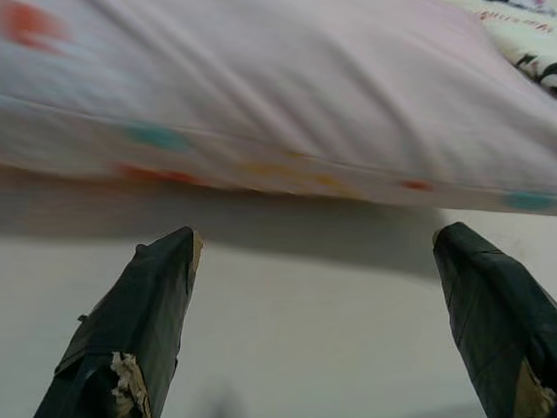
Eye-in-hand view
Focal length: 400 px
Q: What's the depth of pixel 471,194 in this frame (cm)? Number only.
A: 24.5
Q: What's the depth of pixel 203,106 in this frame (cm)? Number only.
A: 20.6
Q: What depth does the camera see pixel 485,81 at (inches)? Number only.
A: 9.5
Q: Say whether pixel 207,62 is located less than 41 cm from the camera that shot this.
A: yes
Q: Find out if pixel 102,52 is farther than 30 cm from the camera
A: no
